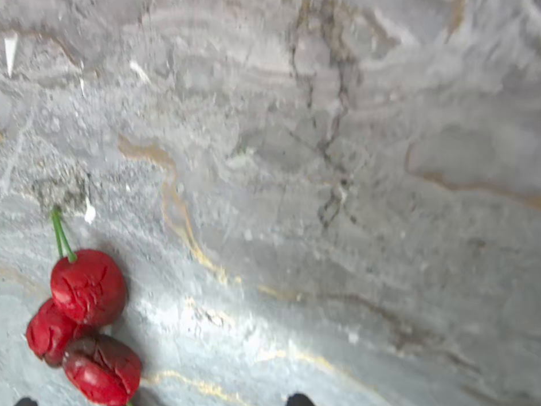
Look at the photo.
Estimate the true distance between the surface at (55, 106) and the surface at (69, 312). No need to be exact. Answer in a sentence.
From the surface at (55, 106) to the surface at (69, 312) it is 4 inches.
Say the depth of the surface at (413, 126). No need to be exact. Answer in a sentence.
Seen from the camera, the surface at (413, 126) lies at a depth of 5 inches.
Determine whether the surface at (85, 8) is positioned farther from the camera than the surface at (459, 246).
Yes.
